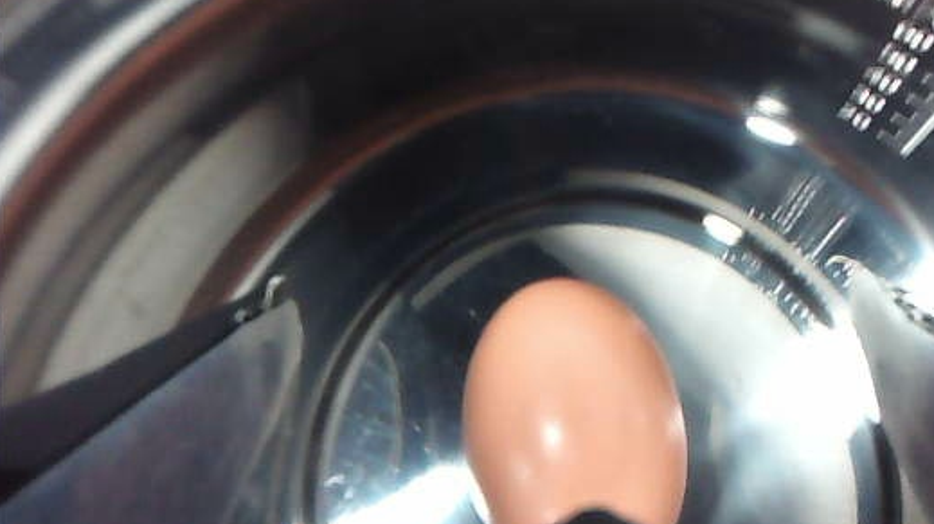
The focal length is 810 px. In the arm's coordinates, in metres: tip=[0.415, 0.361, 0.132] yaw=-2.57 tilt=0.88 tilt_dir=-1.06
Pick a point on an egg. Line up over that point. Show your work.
Egg: at (573, 407)
Spot straight below the gripper: (574, 334)
Offset right in the image ≈ -0.001 m
Offset up in the image ≈ -0.014 m
Image right, in the arm's axes = (cos(yaw), sin(yaw)) = (cos(-2.57), sin(-2.57)) = (-0.841, -0.541)
Image up, in the arm's axes = (-sin(yaw), cos(yaw)) = (0.541, -0.841)
Move = offset right × image right + offset up × image up = -0.001 × (-0.841, -0.541) + (-0.014) × (0.541, -0.841) = (-0.007, 0.012) m
Target = tip + move = (0.415, 0.361) + (-0.007, 0.012) = (0.408, 0.373) m
Distance to move = √((-0.007)² + 0.012²) = 0.014 m
Lined up already (within 0.02 m)? 0.014 < 0.02, so yes
